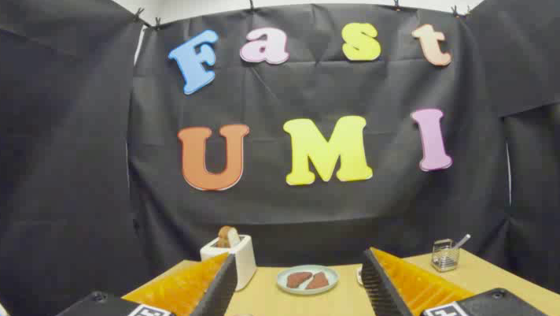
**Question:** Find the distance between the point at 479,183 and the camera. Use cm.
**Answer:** Approximately 91.4 centimetres.

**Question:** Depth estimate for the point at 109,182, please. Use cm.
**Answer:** Close to 92.4 centimetres.

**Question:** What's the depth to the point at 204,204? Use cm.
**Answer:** Its depth is about 101.6 centimetres.

